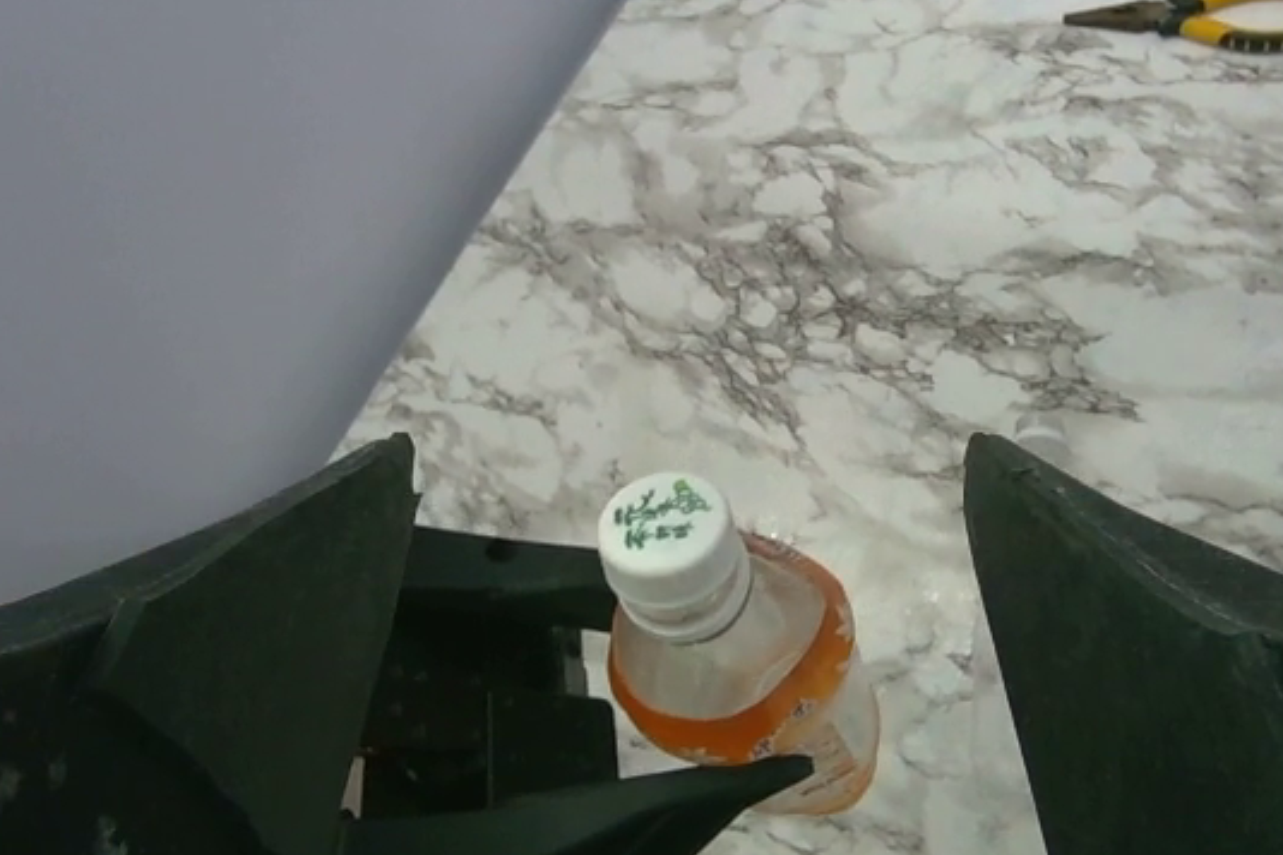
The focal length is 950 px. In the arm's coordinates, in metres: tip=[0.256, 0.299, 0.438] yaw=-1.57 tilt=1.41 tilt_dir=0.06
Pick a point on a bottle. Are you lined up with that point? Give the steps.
Bottle: pixel (731, 656)
Spot straight below the gripper: (1020, 760)
Gap right in the image ≈ -0.026 m
Gap up in the image ≈ -0.010 m (measured in the arm's xy plane; from this camera angle, the point appears above the landing spot)
Image right, in the arm's axes = (cos(yaw), sin(yaw)) = (cos(-1.57), sin(-1.57)) = (0.001, -1.000)
Image up, in the arm's axes = (-sin(yaw), cos(yaw)) = (1.000, 0.001)
Move = gap right * image right + gap up * image up = -0.026 * (0.001, -1.000) + (-0.010) * (1.000, 0.001) = (-0.010, 0.026) m
New position = tip + move = (0.256, 0.299) + (-0.010, 0.026) = (0.246, 0.325) m
Length of the move = sqrt((-0.010)^2 + 0.026^2) = 0.028 m
Lined up (within 0.02 m)? 0.028 >= 0.02, so no
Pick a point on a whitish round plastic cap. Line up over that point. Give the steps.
Whitish round plastic cap: pixel (669, 539)
Spot straight below the gripper: (1020, 760)
Gap right in the image ≈ -0.025 m
Gap up in the image ≈ 0.006 m
Image right, in the arm's axes = (cos(yaw), sin(yaw)) = (cos(-1.57), sin(-1.57)) = (0.001, -1.000)
Image up, in the arm's axes = (-sin(yaw), cos(yaw)) = (1.000, 0.001)
Move = gap right * image right + gap up * image up = -0.025 * (0.001, -1.000) + 0.006 * (1.000, 0.001) = (0.006, 0.025) m
New position = tip + move = (0.256, 0.299) + (0.006, 0.025) = (0.262, 0.324) m
Length of the move = sqrt(0.006^2 + 0.025^2) = 0.026 m
Lined up before moving (within 0.02 m)? 0.026 >= 0.02, so no
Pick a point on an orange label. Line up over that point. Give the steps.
Orange label: pixel (770, 728)
Spot straight below the gripper: (1020, 760)
Gap right in the image ≈ -0.026 m
Gap up in the image ≈ -0.023 m (measured in the arm's xy plane; from this camera angle, the point appears above the landing spot)
Image right, in the arm's axes = (cos(yaw), sin(yaw)) = (cos(-1.57), sin(-1.57)) = (0.001, -1.000)
Image up, in the arm's axes = (-sin(yaw), cos(yaw)) = (1.000, 0.001)
Move = gap right * image right + gap up * image up = -0.026 * (0.001, -1.000) + (-0.023) * (1.000, 0.001) = (-0.023, 0.026) m
New position = tip + move = (0.256, 0.299) + (-0.023, 0.026) = (0.233, 0.325) m
Length of the move = sqrt((-0.023)^2 + 0.026^2) = 0.035 m
Lined up before moving (within 0.02 m)? 0.035 >= 0.02, so no
